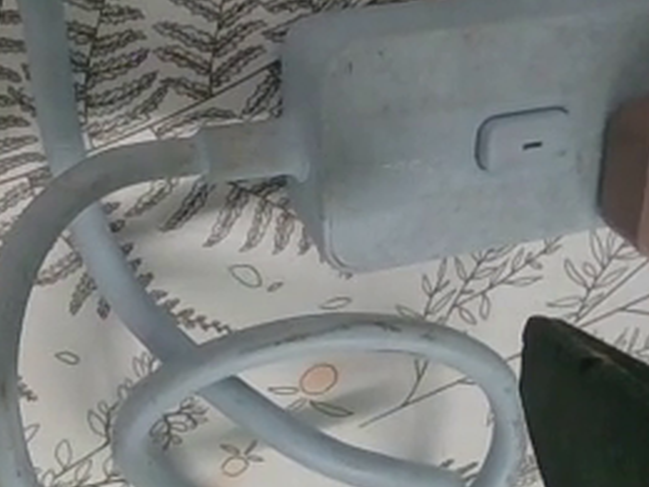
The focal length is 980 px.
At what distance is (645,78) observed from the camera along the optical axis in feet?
0.60

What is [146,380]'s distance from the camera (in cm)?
19.1

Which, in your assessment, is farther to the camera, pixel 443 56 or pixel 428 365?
pixel 428 365

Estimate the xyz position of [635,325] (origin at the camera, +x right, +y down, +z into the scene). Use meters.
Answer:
(0.075, 0.020, 0.250)

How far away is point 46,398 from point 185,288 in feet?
0.12

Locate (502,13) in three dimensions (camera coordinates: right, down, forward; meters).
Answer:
(0.030, -0.040, 0.172)

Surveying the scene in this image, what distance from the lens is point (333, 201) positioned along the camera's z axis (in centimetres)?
17.2

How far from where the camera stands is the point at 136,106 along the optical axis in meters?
0.18

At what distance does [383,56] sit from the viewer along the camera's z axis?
0.16m

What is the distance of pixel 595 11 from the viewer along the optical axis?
0.571 feet

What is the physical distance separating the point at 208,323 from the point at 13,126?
6.0cm

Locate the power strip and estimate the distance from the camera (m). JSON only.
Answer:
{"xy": [468, 108], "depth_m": 0.173}

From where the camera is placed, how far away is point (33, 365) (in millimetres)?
195

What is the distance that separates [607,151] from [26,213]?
0.11 meters

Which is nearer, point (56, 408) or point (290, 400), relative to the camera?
point (56, 408)

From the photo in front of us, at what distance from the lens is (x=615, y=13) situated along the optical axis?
0.17 metres

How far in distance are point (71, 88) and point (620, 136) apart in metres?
0.10
